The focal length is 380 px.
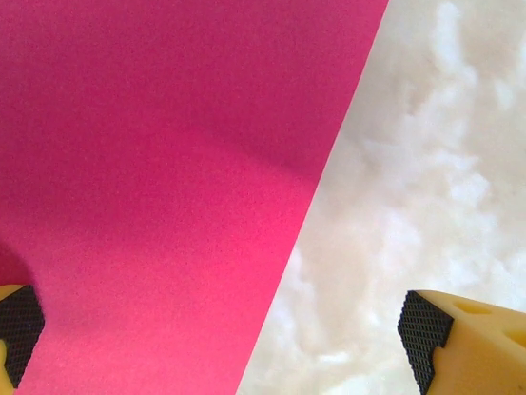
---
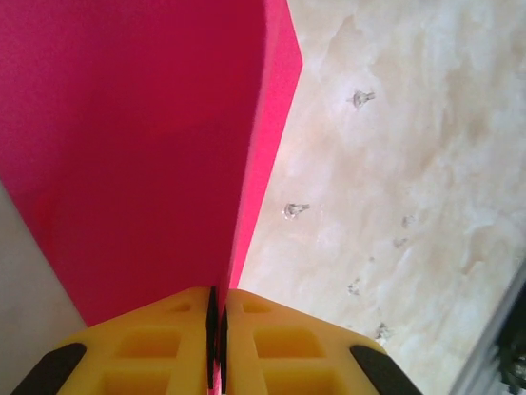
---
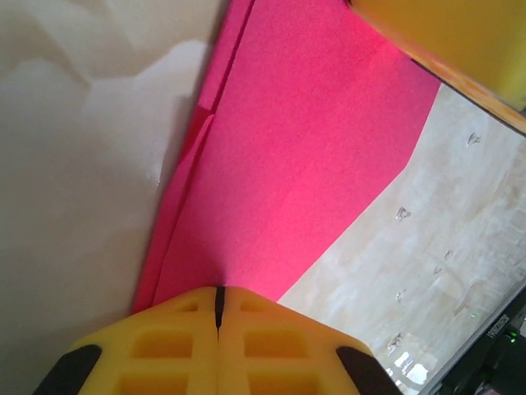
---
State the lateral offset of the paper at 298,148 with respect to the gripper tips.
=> right by 0.020 m
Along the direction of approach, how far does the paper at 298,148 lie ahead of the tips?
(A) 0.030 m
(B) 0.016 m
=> B
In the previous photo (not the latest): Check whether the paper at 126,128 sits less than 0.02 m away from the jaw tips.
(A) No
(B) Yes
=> A
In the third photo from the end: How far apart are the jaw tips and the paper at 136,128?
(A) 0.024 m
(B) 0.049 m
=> B
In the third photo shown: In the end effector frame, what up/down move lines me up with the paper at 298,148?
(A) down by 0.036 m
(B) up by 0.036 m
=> B
